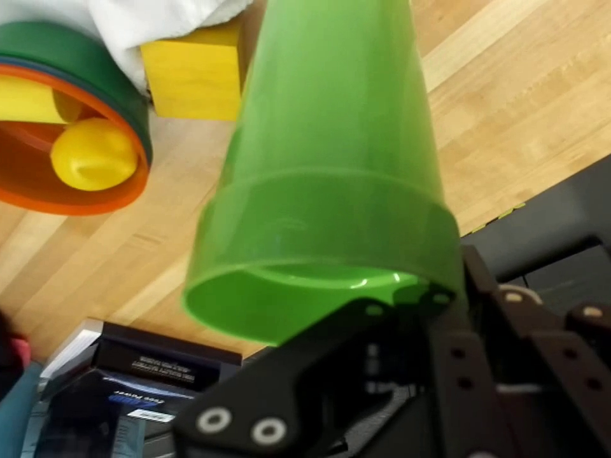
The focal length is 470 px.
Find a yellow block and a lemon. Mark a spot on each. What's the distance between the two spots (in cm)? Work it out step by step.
Yellow block: pixel (193, 79), depth ≈ 26.7 cm
Lemon: pixel (93, 154), depth ≈ 28.7 cm
Gap across the image ≈ 8.0 cm
Depth gap = 28.7 − 26.7 = 2.0 cm
Distance = √(gap across the image² + depth gap²) = √(8.0² + 2.0²) = 8.2 cm
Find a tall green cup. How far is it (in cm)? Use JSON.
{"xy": [330, 159], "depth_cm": 12.5}
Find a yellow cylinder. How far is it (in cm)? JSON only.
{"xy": [21, 99], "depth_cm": 25.2}
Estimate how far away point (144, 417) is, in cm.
67.4
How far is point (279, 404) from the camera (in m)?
0.087
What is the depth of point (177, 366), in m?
0.609
